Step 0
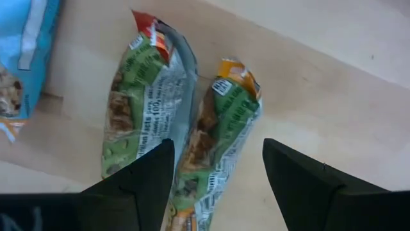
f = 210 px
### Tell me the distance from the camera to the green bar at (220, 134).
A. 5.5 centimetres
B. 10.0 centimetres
B

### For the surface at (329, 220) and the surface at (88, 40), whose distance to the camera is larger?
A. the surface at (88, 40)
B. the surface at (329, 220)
A

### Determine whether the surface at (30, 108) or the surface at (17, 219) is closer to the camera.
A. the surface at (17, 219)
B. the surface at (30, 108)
A

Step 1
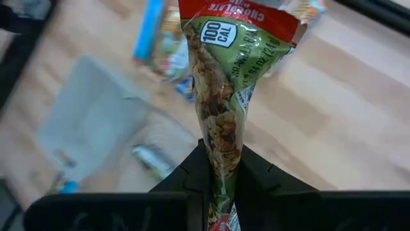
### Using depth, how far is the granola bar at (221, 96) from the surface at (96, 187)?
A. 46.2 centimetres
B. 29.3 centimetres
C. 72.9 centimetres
A

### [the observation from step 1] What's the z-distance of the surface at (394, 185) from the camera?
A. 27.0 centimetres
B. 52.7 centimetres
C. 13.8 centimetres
A

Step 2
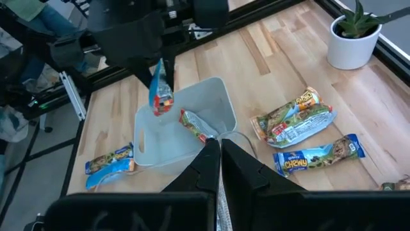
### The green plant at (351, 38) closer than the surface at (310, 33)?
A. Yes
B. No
A

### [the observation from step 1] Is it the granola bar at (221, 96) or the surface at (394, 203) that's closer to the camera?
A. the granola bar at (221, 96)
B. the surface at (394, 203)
B

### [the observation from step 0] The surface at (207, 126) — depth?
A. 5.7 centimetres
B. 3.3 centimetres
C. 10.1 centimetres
C

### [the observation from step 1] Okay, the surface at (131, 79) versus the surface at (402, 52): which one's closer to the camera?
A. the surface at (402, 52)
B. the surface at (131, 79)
A

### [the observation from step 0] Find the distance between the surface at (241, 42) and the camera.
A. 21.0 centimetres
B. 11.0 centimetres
B

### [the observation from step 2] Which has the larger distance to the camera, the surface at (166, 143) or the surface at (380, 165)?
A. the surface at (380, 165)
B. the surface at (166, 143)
B

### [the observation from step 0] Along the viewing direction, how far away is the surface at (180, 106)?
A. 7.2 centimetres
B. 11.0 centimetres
B

